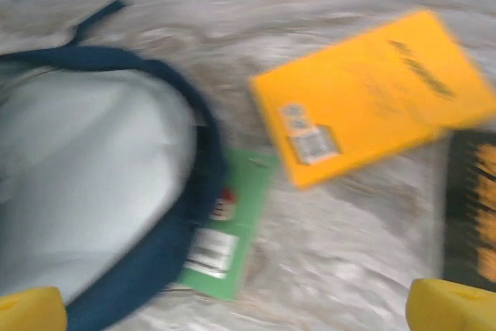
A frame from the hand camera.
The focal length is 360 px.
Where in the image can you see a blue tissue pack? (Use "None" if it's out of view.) None
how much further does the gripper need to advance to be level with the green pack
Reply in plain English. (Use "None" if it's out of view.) Roughly 235 mm ahead of the tips.
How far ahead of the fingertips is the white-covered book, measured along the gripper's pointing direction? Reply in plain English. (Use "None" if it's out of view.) None
